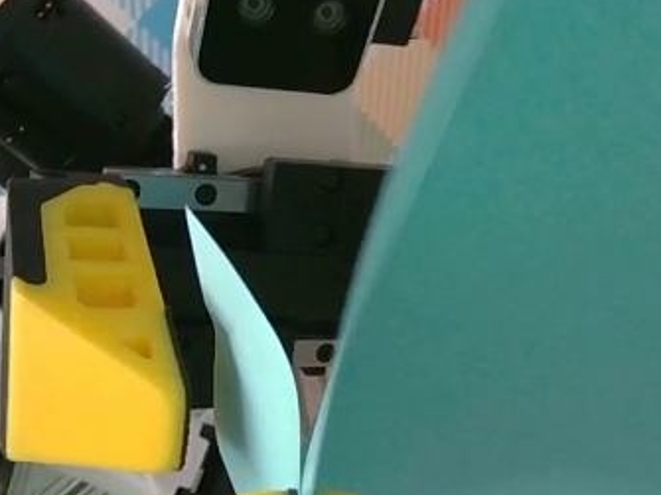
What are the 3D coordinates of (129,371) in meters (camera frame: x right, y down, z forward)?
(-0.032, 0.020, 0.122)

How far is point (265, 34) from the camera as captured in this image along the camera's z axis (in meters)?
0.186

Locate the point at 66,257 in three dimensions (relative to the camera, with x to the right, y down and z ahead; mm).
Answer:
(-49, 2, 141)

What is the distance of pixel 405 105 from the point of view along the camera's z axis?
2.462ft

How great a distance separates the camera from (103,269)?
0.141m

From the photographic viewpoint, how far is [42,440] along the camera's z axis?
0.428 feet

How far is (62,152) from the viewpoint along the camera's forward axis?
24.8cm

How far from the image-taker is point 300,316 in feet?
0.697

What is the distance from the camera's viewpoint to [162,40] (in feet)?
2.178

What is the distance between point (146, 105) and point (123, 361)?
0.154 metres

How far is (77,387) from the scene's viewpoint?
0.413ft

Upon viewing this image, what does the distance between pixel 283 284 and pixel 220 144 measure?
1.61 inches

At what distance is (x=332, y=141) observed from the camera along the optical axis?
0.696 ft

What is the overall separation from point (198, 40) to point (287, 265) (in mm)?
62

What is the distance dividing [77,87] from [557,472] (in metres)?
0.185

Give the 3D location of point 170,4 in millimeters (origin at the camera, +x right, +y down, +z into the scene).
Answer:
(-137, -207, 653)
